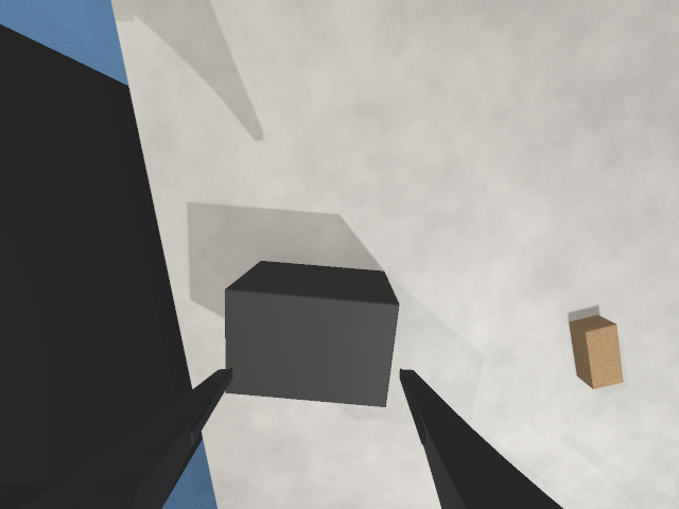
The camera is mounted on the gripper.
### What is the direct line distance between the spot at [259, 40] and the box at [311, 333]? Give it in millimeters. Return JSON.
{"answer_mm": 257}

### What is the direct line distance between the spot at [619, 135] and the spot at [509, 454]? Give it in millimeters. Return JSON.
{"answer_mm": 358}

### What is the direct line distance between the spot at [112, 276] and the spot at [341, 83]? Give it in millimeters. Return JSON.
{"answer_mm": 686}

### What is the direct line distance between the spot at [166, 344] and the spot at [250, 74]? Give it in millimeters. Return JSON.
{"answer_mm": 817}

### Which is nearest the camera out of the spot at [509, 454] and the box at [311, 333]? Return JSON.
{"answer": "box at [311, 333]"}

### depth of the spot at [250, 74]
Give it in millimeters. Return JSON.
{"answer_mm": 264}

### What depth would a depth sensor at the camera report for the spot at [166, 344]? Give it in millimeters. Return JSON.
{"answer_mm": 829}

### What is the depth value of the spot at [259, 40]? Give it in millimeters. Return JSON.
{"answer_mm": 258}

